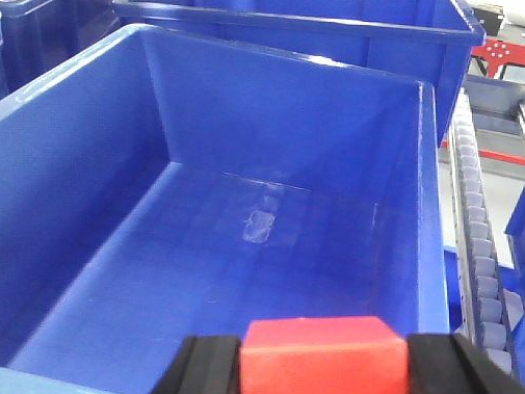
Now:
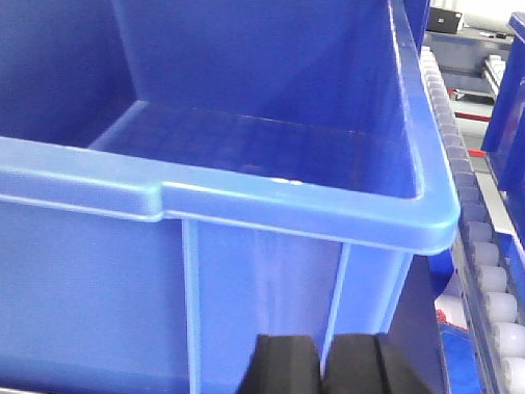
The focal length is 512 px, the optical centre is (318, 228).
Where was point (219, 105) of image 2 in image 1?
[250, 171]
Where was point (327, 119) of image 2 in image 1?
[354, 191]
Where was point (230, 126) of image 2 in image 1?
[258, 196]
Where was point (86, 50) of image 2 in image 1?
[126, 126]
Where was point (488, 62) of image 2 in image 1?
[522, 107]
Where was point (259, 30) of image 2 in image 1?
[292, 109]
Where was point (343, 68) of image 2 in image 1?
[372, 148]
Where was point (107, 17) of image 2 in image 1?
[147, 89]
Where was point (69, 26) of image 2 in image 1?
[110, 110]
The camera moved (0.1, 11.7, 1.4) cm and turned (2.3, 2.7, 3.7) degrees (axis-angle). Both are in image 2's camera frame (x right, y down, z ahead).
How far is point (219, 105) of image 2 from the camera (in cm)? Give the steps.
In image 1: (250, 171)
Lens distortion: small
With the camera's turn undone = (250, 171) rotated by (-2.3, -2.7, -3.7) degrees = (223, 197)
Disparity in y = 197 - 105 = 92 px
Pixels from centre = 197 - 228 = -31 px
Depth = (focal length · move down - pixels from centre · move ahead) / disparity = (512 · 11.7 - (-31) · 1.4) / 92 = (5990.4 - (-43.4)) / 92 = 6033.8 / 92 = 65.6 cm
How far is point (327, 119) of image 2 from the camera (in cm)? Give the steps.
In image 1: (354, 191)
Lens distortion: small
With the camera's turn undone = (354, 191) rotated by (-2.3, -2.7, -3.7) degrees = (328, 210)
Disparity in y = 210 - 119 = 91 px
Pixels from centre = 210 - 228 = -18 px
Depth = (focal length · move down - pixels from centre · move ahead) / disparity = (512 · 11.7 - (-18) · 1.4) / 91 = (5990.4 - (-25.2)) / 91 = 6015.6 / 91 = 66.1 cm
